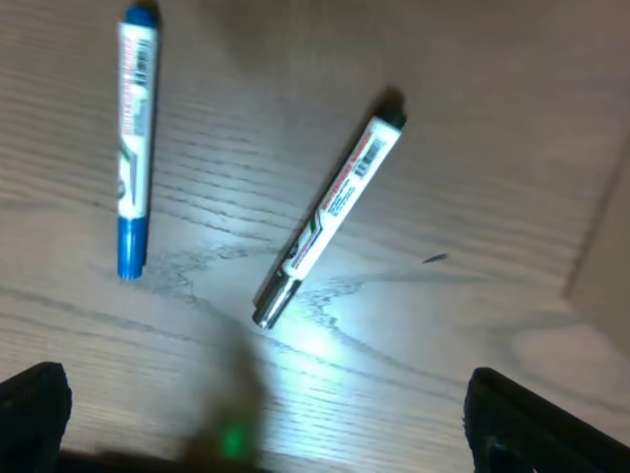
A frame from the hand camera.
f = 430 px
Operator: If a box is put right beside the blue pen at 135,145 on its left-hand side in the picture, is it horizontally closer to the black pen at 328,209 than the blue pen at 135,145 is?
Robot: no
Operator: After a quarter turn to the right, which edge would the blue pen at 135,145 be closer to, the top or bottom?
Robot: top
